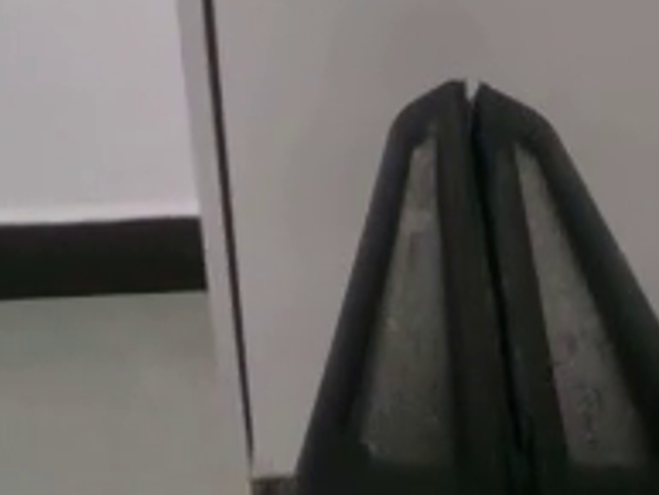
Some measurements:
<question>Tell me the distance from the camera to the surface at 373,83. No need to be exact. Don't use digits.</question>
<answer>Forty-two centimetres</answer>
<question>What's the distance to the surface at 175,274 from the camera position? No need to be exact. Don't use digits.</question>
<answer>Eighty-eight centimetres</answer>
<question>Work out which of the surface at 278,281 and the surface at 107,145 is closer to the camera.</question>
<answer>The surface at 278,281</answer>
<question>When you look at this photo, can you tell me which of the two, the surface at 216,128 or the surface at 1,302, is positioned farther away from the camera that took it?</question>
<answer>The surface at 1,302</answer>
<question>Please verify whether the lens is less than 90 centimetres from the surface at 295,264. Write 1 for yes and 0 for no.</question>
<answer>1</answer>
